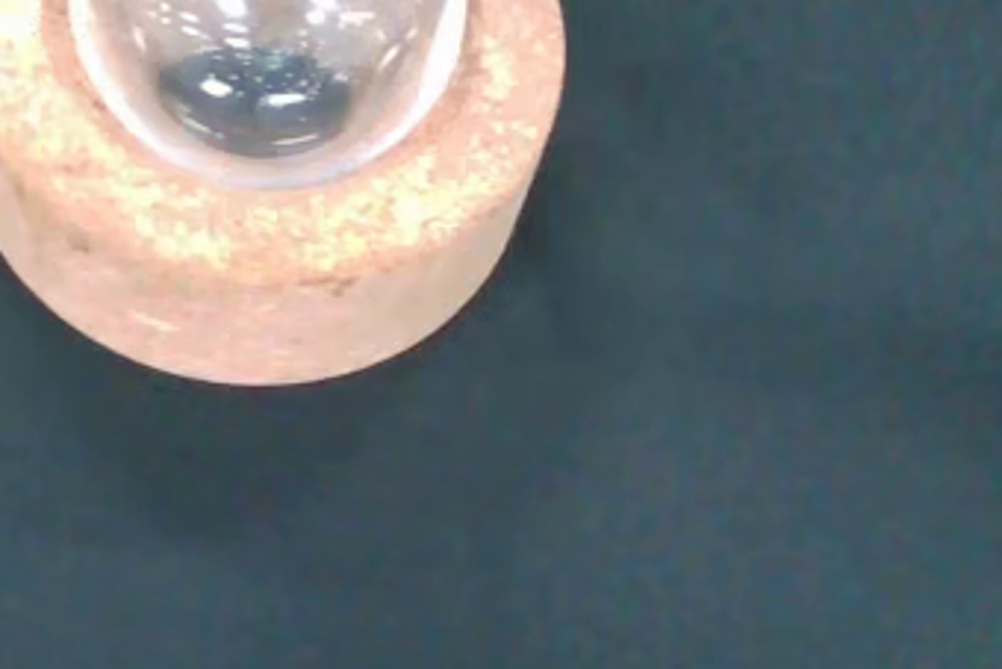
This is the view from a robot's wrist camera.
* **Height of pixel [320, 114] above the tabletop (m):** 0.033
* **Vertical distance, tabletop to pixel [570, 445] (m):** 0.000
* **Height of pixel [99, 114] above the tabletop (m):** 0.030
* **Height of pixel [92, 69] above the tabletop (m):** 0.031
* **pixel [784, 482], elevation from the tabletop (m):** 0.000
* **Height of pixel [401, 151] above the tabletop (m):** 0.030
